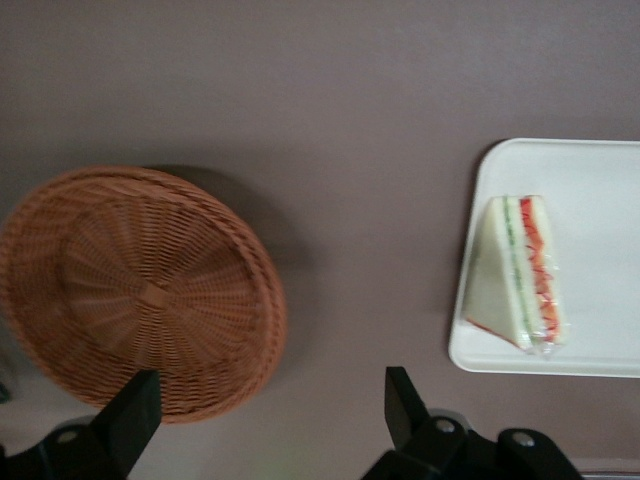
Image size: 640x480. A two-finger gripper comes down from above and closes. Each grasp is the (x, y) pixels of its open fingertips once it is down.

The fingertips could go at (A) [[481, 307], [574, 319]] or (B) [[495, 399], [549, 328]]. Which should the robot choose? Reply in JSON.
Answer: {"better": "A", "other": "finger_hits_object"}

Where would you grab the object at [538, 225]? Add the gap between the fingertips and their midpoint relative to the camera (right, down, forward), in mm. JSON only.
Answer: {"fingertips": [[514, 356], [571, 276]], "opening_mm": 90, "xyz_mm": [195, 65, 344]}

